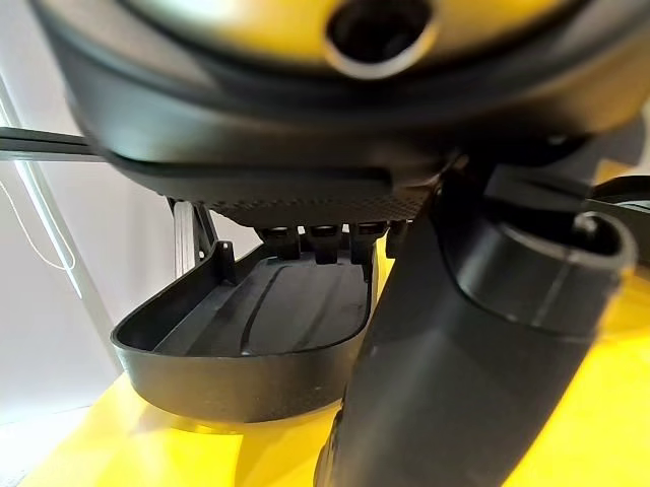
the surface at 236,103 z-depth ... 5.0 cm
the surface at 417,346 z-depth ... 6.4 cm
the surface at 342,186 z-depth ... 6.6 cm
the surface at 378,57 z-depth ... 4.6 cm
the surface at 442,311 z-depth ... 6.0 cm
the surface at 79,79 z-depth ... 5.0 cm
